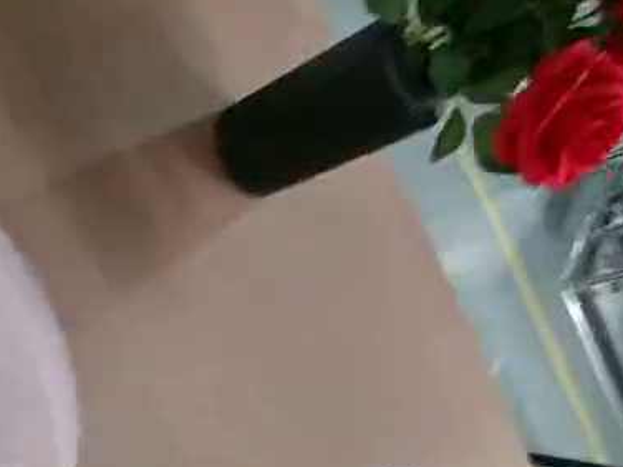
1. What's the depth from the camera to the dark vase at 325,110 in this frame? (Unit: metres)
0.533 m from the camera.
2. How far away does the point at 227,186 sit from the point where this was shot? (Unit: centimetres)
The point at 227,186 sits about 59.6 cm away.
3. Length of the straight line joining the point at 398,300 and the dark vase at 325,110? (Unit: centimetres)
Estimated: 32.0 cm.
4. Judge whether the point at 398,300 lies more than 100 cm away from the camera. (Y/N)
N
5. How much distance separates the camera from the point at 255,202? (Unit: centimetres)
I'd estimate 62.1 cm.
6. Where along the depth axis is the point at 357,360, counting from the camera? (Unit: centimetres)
Estimated at 68.0 cm.
